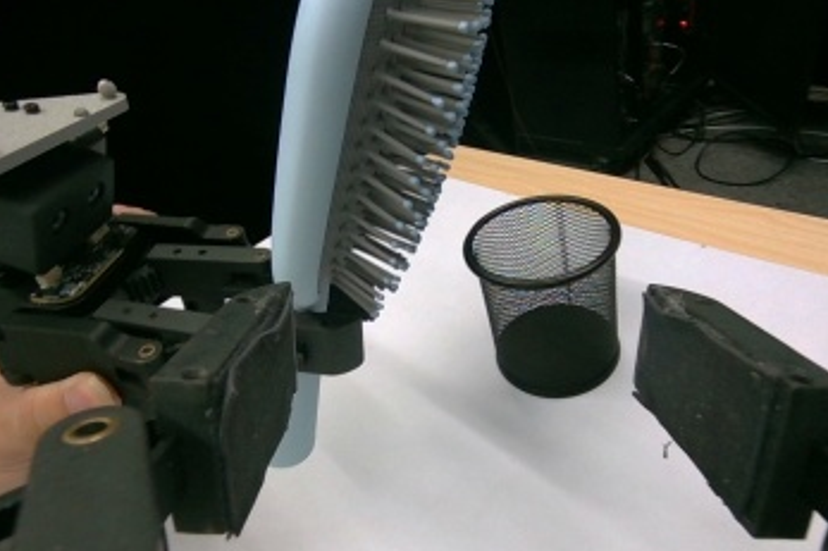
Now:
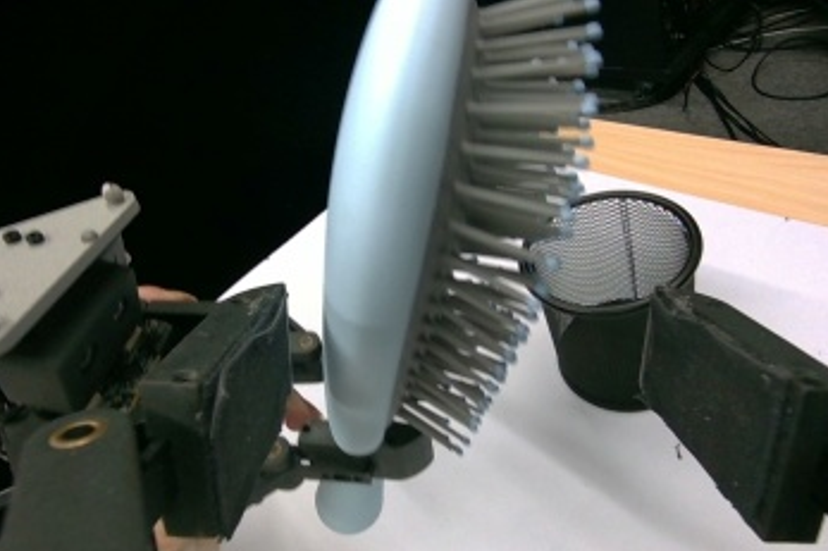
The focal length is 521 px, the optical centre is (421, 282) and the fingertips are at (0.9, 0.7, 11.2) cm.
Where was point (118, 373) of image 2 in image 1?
[81, 257]
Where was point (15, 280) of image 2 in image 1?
[9, 130]
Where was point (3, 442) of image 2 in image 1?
out of view
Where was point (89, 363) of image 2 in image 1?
[60, 226]
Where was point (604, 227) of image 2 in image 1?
[542, 224]
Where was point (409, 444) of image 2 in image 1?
[343, 327]
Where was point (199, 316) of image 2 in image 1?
[162, 226]
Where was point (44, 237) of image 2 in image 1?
[39, 109]
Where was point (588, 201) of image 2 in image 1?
[528, 203]
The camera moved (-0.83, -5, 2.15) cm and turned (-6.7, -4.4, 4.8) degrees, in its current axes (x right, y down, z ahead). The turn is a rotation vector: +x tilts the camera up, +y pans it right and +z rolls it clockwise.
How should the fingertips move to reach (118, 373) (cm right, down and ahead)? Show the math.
Same point in image 1: (81, 257)
Lens distortion: small
With the camera's turn undone = (81, 257) rotated by (6.7, 4.4, -4.8) degrees = (129, 224)
Shift in y = 224 − 373 = -149 px
Pixels from centre = 224 − 282 = -58 px
Depth = (focal length × move down − pixels from centre × move ahead) ÷ shift = (521 × (-5) − (-58) × 2.15) ÷ (-149) = (-2605 − (-124.7)) ÷ (-149) = -2480.3 ÷ (-149) = 16.6 cm
Right of the camera = (x − centre x) × depth ÷ focal length = (118 − 421) × 16.6 ÷ 521 = -9.7 cm
Down from the camera = (y − centre y) × depth ÷ focal length = (373 − 282) × 16.6 ÷ 521 = 2.9 cm
Offset = (right, down, depth) − fingertips = (-9.7, 2.9, 16.6) − (0.9, 0.7, 11.2) = (-10.6, 2.2, 5.4) cm
Between the fingers? no
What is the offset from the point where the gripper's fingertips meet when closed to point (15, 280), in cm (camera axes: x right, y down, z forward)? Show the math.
Same point in image 1: (9, 130)
Lens distortion: small
With the camera's turn undone = (9, 130) rotated by (6.7, 4.4, -4.8) degrees = (44, 106)
Shift in y = 106 − 280 = -174 px
Pixels from centre = 106 − 282 = -176 px
Depth = (focal length × move down − pixels from centre × move ahead) ÷ shift = (521 × (-5) − (-176) × 2.15) ÷ (-174) = (-2605 − (-378.4)) ÷ (-174) = -2226.6 ÷ (-174) = 12.8 cm
Right of the camera = (x − centre x) × depth ÷ focal length = (15 − 421) × 12.8 ÷ 521 = -10.0 cm
Down from the camera = (y − centre y) × depth ÷ focal length = (280 − 282) × 12.8 ÷ 521 = 0.0 cm
Offset = (right, down, depth) − fingertips = (-10.0, 0.0, 12.8) − (0.9, 0.7, 11.2) = (-10.9, -0.7, 1.6) cm
Between the fingers? no
